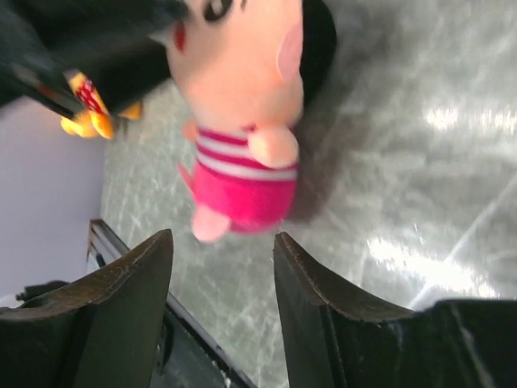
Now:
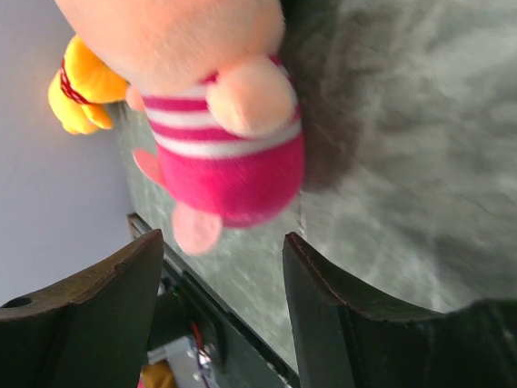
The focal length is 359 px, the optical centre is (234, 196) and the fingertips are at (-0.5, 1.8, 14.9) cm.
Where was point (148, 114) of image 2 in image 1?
[198, 139]
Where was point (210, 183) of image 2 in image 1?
[232, 193]
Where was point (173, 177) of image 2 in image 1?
[205, 185]
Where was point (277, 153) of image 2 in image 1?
[280, 185]
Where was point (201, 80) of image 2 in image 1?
[244, 128]
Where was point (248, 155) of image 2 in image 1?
[262, 181]
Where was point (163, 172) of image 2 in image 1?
[195, 180]
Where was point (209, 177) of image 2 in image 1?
[232, 189]
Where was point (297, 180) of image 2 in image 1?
[285, 209]
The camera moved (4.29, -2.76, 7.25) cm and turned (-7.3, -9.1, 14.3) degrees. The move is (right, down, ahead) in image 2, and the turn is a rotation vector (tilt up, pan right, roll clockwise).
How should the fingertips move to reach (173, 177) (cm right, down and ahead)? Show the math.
In image 1: (205, 185)
Lens distortion: small
Without the rotation = (205, 185) rotated by (7.3, 9.1, -14.3) degrees = (254, 140)
Shift in x = 254 - 173 = 81 px
Pixels from centre = 254 - 234 = 20 px
Depth = (focal length · move right - pixels from centre · move ahead) / shift = (359 · 4.29 - 20 · 7.25) / 81 = (1540.11 - 145) / 81 = 1395.11 / 81 = 17.2 cm
Right of the camera = (x - centre x) · depth / focal length = (173 - 234) · 17.2 / 359 = -2.9 cm
Down from the camera = (y - centre y) · depth / focal length = (177 - 196) · 17.2 / 359 = -0.9 cm
From the fingertips = (right, down, depth) - fingertips = (-2.9, -0.9, 17.2) - (-0.5, 1.8, 14.9) = (-2.4, -2.7, 2.3) cm
Between the fingers? no
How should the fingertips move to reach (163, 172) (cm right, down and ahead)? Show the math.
In image 1: (195, 180)
Lens distortion: small
Without the rotation = (195, 180) rotated by (7.3, 9.1, -14.3) degrees = (243, 137)
Shift in x = 243 - 163 = 80 px
Pixels from centre = 243 - 234 = 9 px
Depth = (focal length · move right - pixels from centre · move ahead) / shift = (359 · 4.29 - 9 · 7.25) / 80 = (1540.11 - 65.25) / 80 = 1474.86 / 80 = 18.4 cm
Right of the camera = (x - centre x) · depth / focal length = (163 - 234) · 18.4 / 359 = -3.6 cm
Down from the camera = (y - centre y) · depth / focal length = (172 - 196) · 18.4 / 359 = -1.2 cm
From the fingertips = (right, down, depth) - fingertips = (-3.6, -1.2, 18.4) - (-0.5, 1.8, 14.9) = (-3.1, -3.0, 3.5) cm
Between the fingers? no
